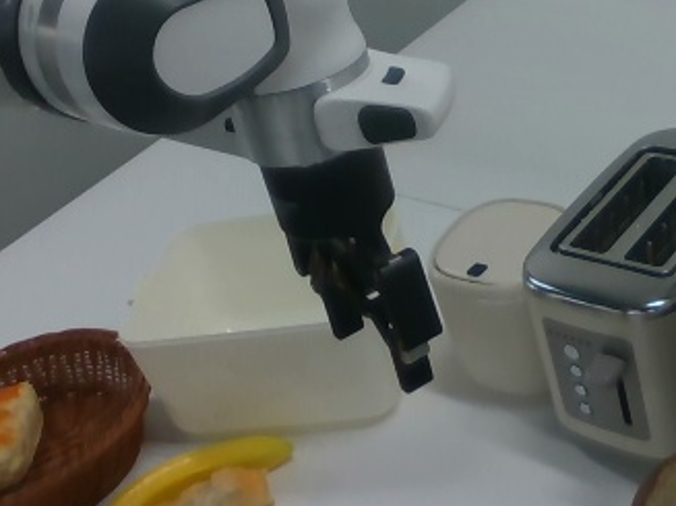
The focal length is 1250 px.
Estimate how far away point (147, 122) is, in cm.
63.0
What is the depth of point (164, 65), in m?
0.612
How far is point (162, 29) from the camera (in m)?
0.607
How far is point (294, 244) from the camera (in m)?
0.845
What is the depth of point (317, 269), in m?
0.811
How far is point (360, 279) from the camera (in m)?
0.769
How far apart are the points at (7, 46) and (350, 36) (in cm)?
18.3
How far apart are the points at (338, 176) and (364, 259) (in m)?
0.056
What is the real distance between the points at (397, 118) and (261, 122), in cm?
7.7
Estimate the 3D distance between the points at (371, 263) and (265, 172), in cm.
8.3
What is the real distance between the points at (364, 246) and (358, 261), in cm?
1.0
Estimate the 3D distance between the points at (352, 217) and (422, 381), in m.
0.118
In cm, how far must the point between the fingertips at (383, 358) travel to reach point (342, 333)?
4.4
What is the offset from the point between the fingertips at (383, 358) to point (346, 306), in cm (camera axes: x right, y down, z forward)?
-2.7, -3.2, 2.5
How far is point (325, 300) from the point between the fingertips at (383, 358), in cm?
5.7
